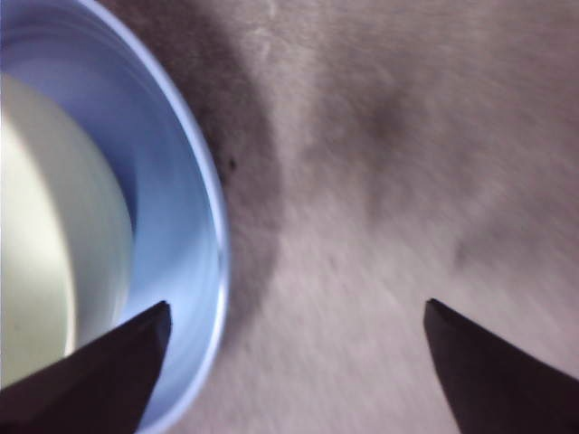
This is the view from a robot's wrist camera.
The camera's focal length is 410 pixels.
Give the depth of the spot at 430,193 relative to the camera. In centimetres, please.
14.1 centimetres from the camera.
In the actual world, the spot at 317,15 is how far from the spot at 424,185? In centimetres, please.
Around 7.0 centimetres, point to point.
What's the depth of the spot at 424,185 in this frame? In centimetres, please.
The camera is 14.1 centimetres from the spot at 424,185.
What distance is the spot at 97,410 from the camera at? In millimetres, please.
86 millimetres.
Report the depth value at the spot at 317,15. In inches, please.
Roughly 5.6 inches from the viewpoint.
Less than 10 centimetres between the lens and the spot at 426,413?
No
